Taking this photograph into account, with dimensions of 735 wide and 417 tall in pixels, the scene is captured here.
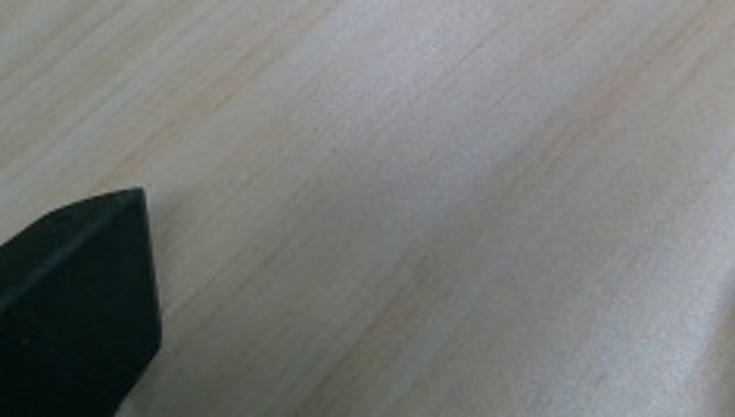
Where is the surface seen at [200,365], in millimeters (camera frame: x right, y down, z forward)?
(-23, 22, 98)

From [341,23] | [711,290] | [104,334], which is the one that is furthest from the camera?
[341,23]

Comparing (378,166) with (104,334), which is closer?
(104,334)

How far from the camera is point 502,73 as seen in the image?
0.114 m

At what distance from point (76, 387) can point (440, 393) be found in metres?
0.046

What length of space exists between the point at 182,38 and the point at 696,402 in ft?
0.332

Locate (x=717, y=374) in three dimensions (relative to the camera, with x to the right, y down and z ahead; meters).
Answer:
(0.049, 0.023, 0.092)

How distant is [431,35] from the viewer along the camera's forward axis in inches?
4.64

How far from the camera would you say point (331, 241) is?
0.104 m

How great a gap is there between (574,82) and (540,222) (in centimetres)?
2.7

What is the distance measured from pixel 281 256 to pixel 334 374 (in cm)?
1.9

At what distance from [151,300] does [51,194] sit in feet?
0.121

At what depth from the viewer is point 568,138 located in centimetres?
10.8

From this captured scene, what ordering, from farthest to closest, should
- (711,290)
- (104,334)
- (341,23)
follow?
(341,23) → (711,290) → (104,334)

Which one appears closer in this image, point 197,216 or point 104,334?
point 104,334

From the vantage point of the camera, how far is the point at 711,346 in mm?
94

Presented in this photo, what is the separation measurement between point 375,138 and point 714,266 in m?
0.056

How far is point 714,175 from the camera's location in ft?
0.341

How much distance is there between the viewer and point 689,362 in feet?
0.306

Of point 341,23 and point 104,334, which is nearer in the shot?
point 104,334

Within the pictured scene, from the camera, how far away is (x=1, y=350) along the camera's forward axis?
6.1 cm

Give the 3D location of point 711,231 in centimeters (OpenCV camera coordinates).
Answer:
(5.3, 0.4, 10.0)

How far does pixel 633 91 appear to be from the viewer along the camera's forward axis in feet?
0.364
